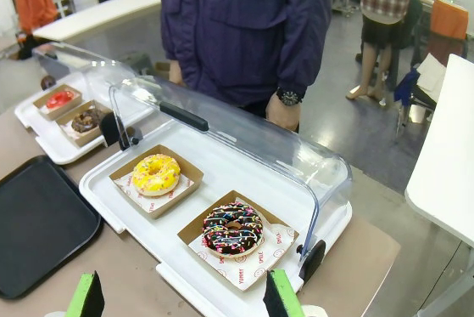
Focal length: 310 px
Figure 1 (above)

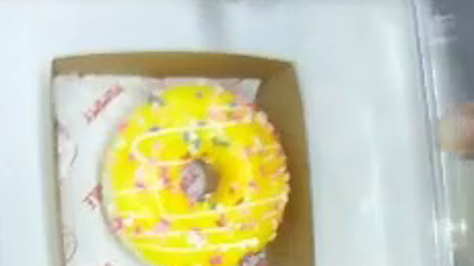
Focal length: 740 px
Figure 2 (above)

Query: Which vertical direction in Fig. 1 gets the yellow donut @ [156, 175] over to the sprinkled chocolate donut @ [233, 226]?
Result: down
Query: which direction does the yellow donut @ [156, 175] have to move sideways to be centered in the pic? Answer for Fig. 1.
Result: right
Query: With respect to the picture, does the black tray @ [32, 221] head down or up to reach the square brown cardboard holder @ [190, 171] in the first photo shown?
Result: up
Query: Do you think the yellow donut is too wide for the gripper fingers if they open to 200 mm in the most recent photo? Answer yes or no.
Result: no
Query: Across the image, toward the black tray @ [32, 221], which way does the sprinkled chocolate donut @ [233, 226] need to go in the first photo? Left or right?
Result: left
